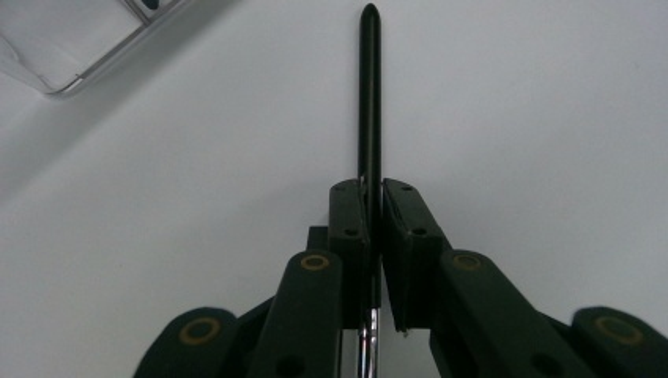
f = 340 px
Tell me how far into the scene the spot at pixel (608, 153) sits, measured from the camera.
Estimated at 116 mm.

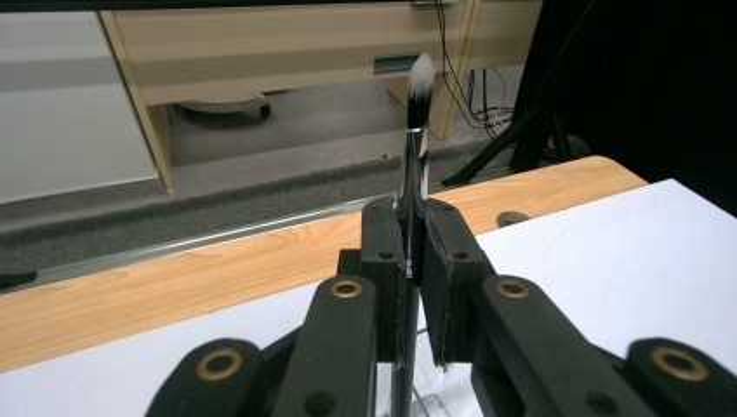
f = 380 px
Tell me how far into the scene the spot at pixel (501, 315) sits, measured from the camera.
Estimated at 64 mm.

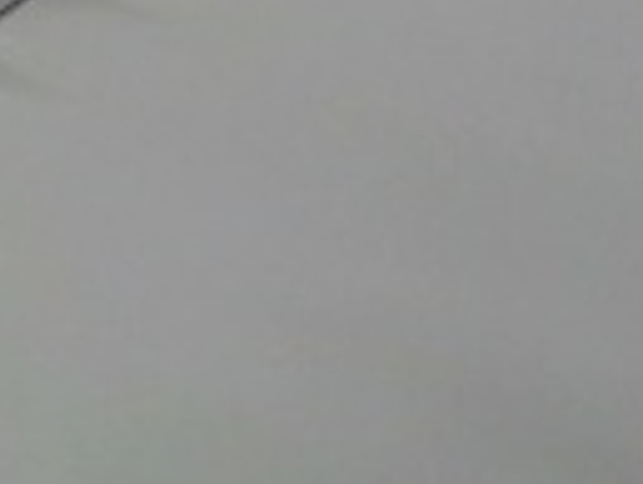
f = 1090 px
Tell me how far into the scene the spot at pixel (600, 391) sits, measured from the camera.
Estimated at 254 mm.

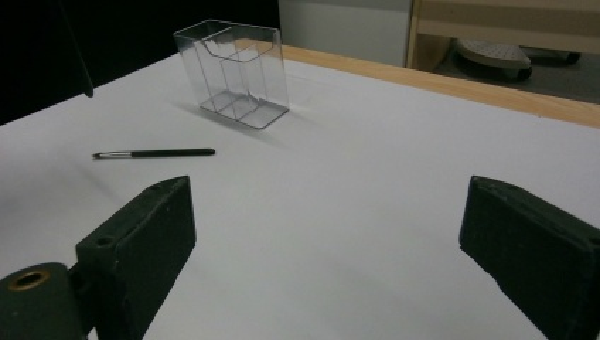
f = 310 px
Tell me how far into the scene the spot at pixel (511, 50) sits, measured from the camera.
Estimated at 1599 mm.

